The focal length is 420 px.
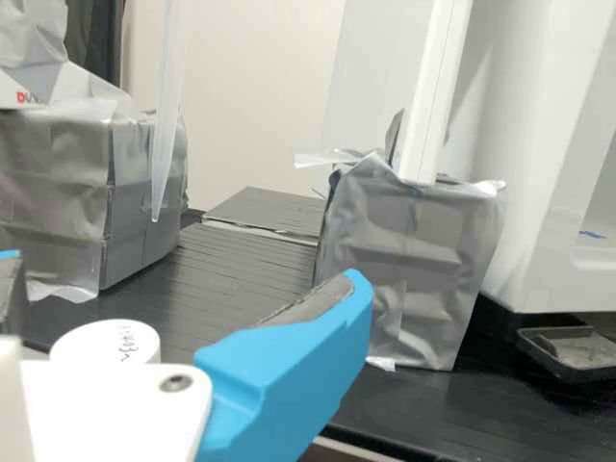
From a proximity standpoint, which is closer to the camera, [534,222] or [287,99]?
[534,222]

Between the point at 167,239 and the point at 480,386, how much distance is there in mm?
258

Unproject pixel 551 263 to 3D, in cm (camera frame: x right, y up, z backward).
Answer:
(14.2, -1.9, -25.1)

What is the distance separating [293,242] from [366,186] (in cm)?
25.7

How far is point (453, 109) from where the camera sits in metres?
0.309

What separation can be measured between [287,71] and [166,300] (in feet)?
2.687

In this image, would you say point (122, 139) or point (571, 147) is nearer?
point (571, 147)

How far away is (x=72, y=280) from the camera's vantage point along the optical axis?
28.0 centimetres

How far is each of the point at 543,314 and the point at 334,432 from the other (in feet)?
0.555

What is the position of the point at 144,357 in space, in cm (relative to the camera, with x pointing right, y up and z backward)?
(-6.5, -5.0, -16.6)

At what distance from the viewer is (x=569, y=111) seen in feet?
0.749

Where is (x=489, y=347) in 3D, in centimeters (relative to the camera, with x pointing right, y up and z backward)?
(12.3, -8.1, -29.3)

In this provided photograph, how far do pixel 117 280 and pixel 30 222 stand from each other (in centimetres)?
6.5

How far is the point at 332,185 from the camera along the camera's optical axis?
249 millimetres

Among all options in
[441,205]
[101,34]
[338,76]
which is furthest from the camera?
[101,34]

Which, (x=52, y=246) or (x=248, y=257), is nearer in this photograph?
(x=52, y=246)

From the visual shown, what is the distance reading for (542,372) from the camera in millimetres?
273

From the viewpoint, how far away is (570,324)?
0.971ft

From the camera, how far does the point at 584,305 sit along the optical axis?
10.72 inches

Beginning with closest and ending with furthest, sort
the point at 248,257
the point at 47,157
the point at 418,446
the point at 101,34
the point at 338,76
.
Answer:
the point at 418,446, the point at 47,157, the point at 248,257, the point at 338,76, the point at 101,34

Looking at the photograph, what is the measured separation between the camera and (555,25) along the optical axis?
236 millimetres

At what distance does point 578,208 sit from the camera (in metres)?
0.245

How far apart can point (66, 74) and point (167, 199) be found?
10.8 cm
